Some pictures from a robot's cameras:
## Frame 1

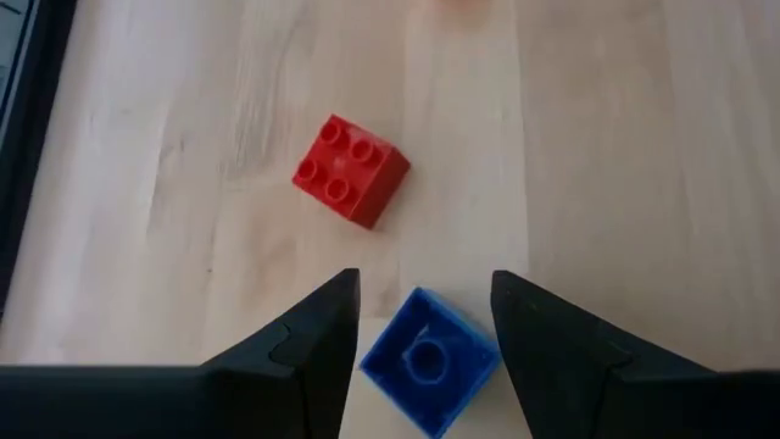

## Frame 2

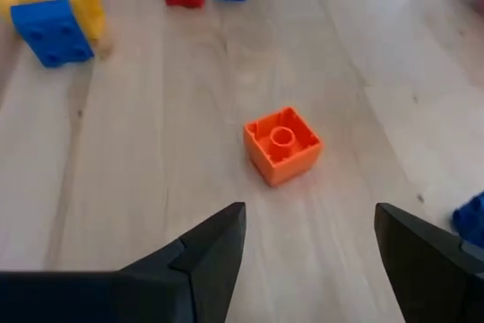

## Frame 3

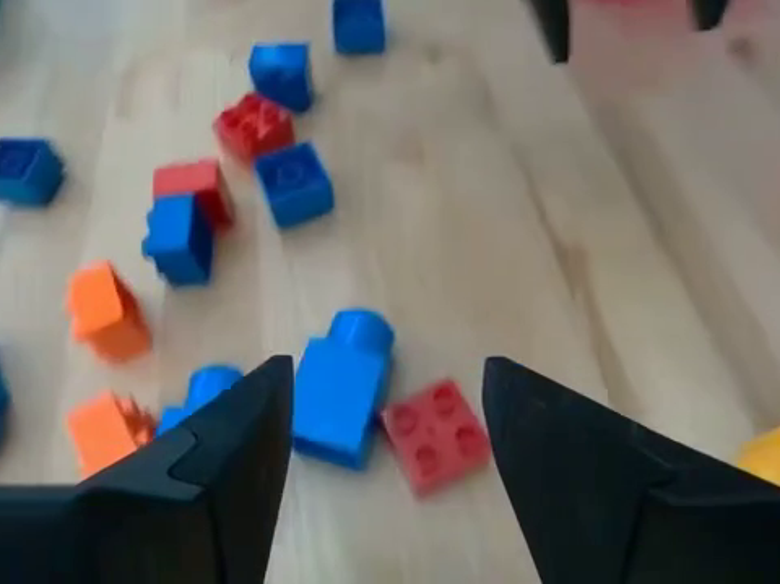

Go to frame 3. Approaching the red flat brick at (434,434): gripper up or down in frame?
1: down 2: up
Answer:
1
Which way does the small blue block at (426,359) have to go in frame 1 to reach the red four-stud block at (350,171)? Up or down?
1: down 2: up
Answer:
2
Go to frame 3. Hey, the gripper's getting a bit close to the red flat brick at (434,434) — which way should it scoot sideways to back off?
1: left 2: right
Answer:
1
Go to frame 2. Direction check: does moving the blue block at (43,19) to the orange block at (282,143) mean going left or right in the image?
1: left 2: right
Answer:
2
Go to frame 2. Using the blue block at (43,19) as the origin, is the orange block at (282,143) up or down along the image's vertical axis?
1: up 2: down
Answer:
2
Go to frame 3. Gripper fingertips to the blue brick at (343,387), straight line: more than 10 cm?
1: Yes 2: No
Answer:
2
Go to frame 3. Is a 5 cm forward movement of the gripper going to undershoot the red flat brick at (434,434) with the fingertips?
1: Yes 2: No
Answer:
1
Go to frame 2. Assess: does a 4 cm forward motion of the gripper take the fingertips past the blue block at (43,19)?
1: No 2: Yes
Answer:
1
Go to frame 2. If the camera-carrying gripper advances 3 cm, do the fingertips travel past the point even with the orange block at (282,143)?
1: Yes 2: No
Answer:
2
